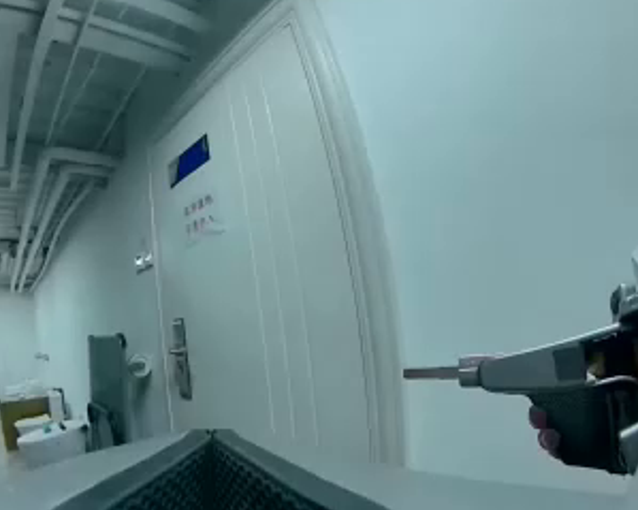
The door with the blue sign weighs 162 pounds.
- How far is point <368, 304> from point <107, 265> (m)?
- Approx. 1.82 m.
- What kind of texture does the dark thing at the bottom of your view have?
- It has a textured, mesh-like pattern of small repeated marks.
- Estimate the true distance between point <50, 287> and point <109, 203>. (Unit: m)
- Approx. 2.36 m.
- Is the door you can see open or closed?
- Closed.
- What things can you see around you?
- I can see a door with a handle and a blue sign, pale walls, overhead pipes, a tool with a thin metal tip, and a dark textured object in front.
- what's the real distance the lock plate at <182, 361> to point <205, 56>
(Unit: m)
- Approx. 1.30 m.
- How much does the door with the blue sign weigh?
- The door with the blue sign weighs 162 pounds.
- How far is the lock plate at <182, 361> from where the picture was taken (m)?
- Approx. 1.17 m.
